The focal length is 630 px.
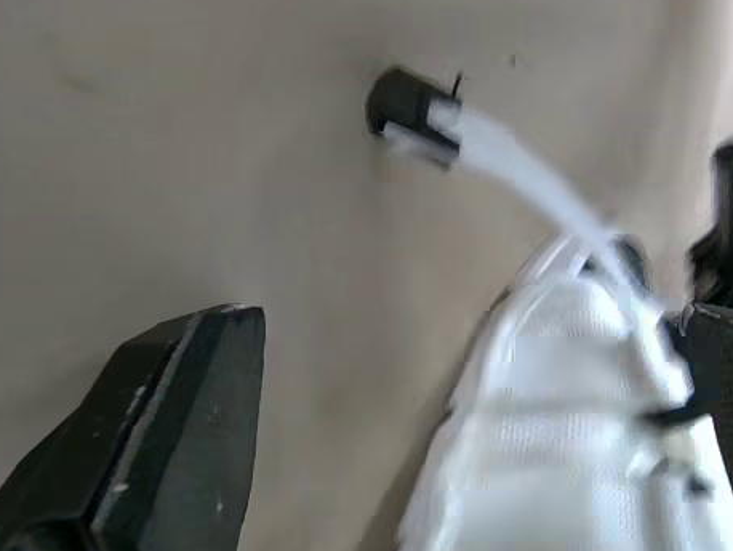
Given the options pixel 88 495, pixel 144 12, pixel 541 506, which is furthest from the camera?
pixel 541 506

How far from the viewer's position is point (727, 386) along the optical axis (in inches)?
3.38

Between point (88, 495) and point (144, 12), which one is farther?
point (144, 12)

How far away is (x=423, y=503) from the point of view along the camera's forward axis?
4.98 inches

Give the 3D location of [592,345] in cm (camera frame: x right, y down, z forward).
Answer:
(5.3, 1.6, 14.4)

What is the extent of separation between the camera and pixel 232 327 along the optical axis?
8.7cm

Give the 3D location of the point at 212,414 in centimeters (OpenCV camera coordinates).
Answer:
(-1.8, 1.6, 7.4)

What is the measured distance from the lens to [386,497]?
13.5cm

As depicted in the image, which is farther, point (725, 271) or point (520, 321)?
point (725, 271)

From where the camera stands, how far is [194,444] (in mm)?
69

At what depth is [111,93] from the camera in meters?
0.08

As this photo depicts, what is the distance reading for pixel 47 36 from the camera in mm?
75

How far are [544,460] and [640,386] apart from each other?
2.8 cm

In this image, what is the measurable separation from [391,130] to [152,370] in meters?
0.07

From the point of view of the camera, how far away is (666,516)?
10.9 centimetres

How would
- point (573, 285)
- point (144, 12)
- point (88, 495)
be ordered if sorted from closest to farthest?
point (88, 495), point (144, 12), point (573, 285)

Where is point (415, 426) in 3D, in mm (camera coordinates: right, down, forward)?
(11, 34, 140)

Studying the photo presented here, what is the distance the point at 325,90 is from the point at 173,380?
57 mm

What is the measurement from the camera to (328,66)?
106 mm

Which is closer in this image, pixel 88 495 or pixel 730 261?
pixel 88 495

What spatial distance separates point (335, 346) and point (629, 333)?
7.3 centimetres

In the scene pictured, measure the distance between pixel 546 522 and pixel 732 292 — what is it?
0.14 metres

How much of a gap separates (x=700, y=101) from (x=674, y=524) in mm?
226
